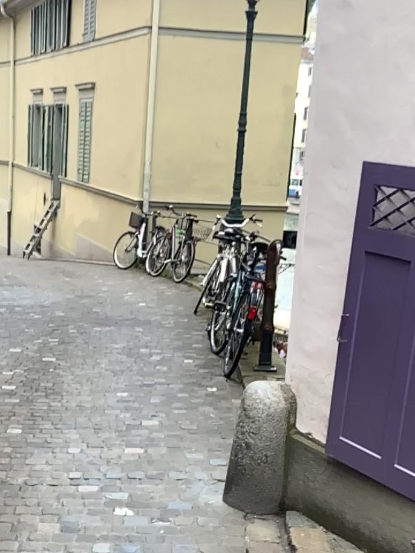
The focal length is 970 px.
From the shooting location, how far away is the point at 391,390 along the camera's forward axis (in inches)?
140

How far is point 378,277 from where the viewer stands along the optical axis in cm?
360

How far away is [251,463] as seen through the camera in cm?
428

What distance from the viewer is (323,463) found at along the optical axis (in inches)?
154

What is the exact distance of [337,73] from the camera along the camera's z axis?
12.6 ft

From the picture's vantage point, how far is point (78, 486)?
4.36m

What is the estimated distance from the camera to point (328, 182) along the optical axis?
3.91 meters
